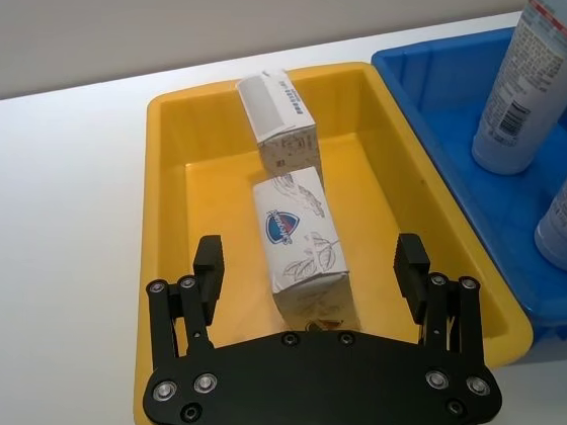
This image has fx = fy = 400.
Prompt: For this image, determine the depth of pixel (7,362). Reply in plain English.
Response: I'd estimate 270 millimeters.

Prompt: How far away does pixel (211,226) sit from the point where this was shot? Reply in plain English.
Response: 321 millimeters.

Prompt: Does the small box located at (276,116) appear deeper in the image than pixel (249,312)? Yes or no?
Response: no

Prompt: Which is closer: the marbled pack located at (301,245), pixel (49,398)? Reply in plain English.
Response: The marbled pack located at (301,245) is closer to the camera.

